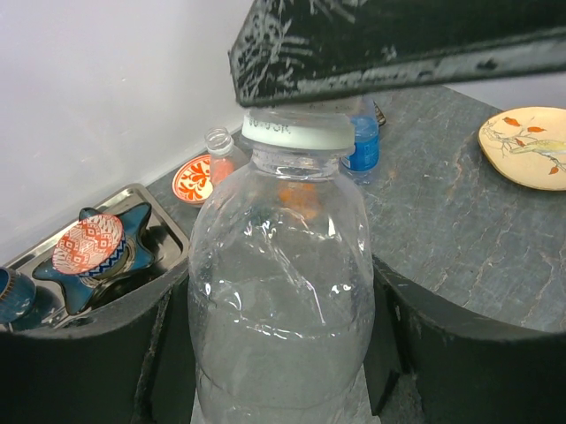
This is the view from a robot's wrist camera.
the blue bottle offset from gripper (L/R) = 12.0 centimeters right
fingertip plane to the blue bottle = 34.0 centimeters
